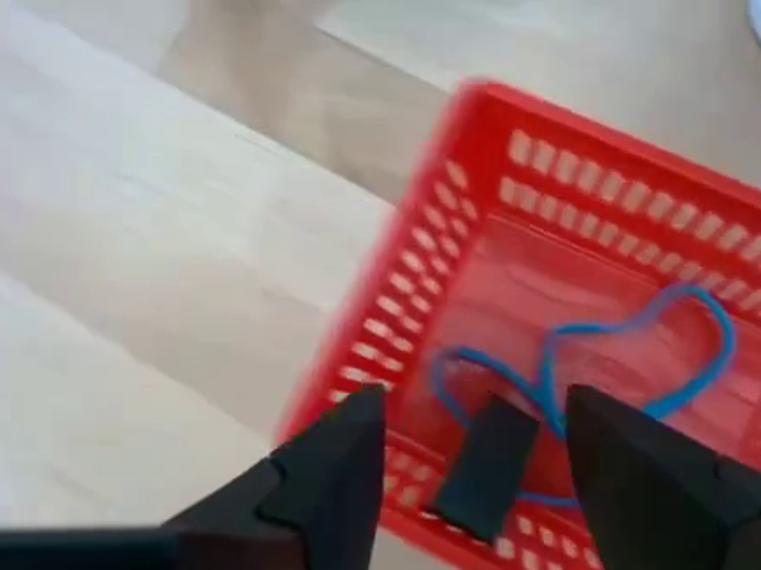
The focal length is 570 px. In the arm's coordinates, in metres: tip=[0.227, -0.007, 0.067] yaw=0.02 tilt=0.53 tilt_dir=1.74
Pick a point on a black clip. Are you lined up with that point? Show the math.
Black clip: pixel (488, 472)
Going straight down, the gripper lands at: (483, 410)
Offset right in the image: about 0.001 m
Offset up in the image: about -0.017 m
Image right, in the arm's axes = (cos(yaw), sin(yaw)) = (cos(0.02), sin(0.02)) = (1.000, 0.020)
Image up, in the arm's axes = (-sin(yaw), cos(yaw)) = (-0.020, 1.000)
Move = offset right * image right + offset up * image up = 0.001 * (1.000, 0.020) + (-0.017) * (-0.020, 1.000) = (0.001, -0.017) m
Goal = tip + move = (0.227, -0.007) + (0.001, -0.017) = (0.228, -0.024) m
Distance to move = sqrt(0.001^2 + (-0.017)^2) = 0.017 m
Lined up (within 0.02 m)? 0.017 < 0.02, so yes
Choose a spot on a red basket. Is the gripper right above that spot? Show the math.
Red basket: pixel (395, 316)
Going straight down, the gripper lands at: (483, 410)
Offset right in the image: about -0.025 m
Offset up in the image: about 0.027 m
Image right, in the arm's axes = (cos(yaw), sin(yaw)) = (cos(0.02), sin(0.02)) = (1.000, 0.020)
Image up, in the arm's axes = (-sin(yaw), cos(yaw)) = (-0.020, 1.000)
Move = offset right * image right + offset up * image up = -0.025 * (1.000, 0.020) + 0.027 * (-0.020, 1.000) = (-0.026, 0.026) m
Goal = tip + move = (0.227, -0.007) + (-0.026, 0.026) = (0.201, 0.019) m
Distance to move = sqrt((-0.026)^2 + 0.026^2) = 0.037 m
Lined up (within 0.02 m)? 0.037 >= 0.02, so no
